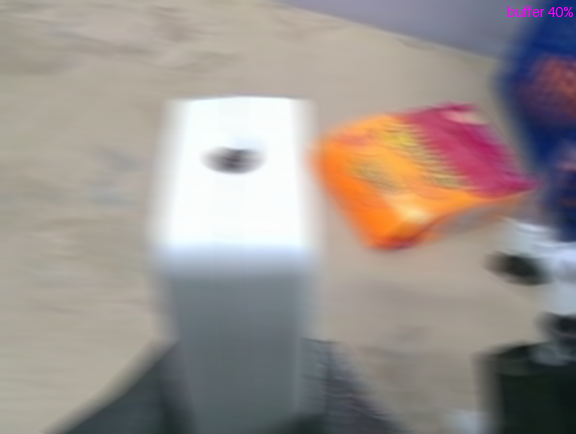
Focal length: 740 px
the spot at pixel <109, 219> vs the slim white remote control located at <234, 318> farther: spot at pixel <109, 219>
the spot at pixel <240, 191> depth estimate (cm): 9.4
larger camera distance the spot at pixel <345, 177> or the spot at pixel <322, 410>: spot at pixel <345, 177>
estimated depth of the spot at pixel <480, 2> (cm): 77.6
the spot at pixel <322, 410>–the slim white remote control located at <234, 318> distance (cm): 2.0
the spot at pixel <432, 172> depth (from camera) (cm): 59.5
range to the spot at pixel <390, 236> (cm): 56.3
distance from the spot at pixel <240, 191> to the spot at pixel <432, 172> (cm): 51.7
